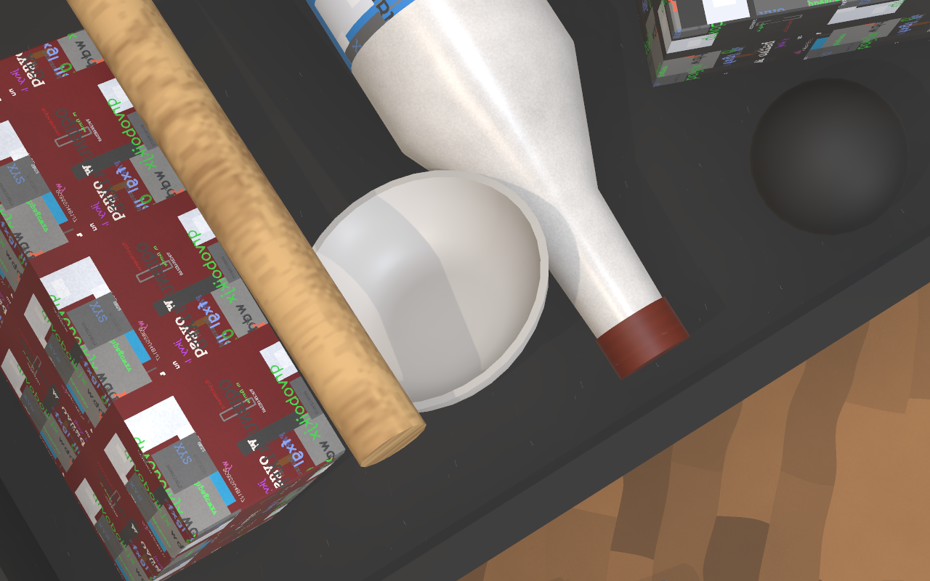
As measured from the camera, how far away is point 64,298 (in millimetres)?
559

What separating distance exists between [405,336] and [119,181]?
0.117 m

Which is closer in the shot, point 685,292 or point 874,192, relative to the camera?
point 874,192

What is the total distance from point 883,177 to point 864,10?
62 millimetres

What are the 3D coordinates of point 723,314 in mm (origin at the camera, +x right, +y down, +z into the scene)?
(101, 9, 666)

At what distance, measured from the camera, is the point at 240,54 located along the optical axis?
0.681 m

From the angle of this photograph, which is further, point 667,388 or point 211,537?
point 667,388

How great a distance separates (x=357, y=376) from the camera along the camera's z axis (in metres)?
0.544

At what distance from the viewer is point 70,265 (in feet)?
1.850

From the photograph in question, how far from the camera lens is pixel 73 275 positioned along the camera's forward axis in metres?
0.563

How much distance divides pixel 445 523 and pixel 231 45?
8.16 inches

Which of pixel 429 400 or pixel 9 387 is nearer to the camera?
pixel 429 400

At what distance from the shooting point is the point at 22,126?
1.888ft

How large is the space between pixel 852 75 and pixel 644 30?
0.280ft

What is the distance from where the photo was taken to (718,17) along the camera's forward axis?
60.8 cm

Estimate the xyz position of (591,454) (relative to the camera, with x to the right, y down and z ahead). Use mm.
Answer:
(43, 56, 586)

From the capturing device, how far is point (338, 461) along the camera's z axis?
65.7cm
